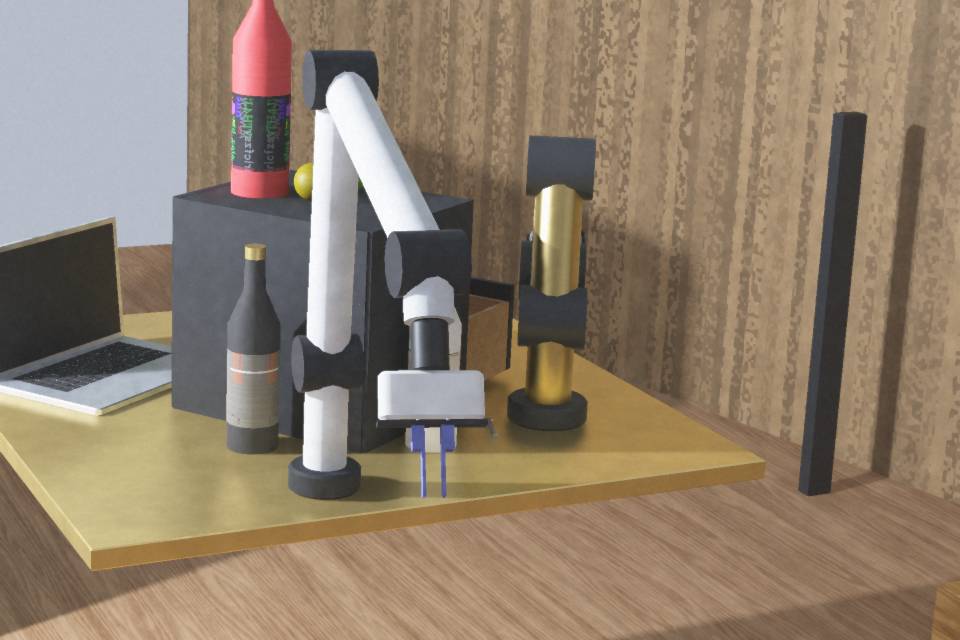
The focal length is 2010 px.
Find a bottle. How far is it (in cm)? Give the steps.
Location: (253, 363)
Edge pixels: (251, 453), (255, 244)
Span in the image = √((255 - 251)² + (453 - 244)²) = 209 px
Real span ≈ 30.5 cm
Depth = focal length × real span / span in the image = 2010 × 30.5 / 209 = 293.3 cm
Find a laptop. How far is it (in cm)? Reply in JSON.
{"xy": [73, 324], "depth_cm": 331.2}
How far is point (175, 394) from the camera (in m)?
3.10
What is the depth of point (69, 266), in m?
3.29
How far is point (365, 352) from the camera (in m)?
2.90
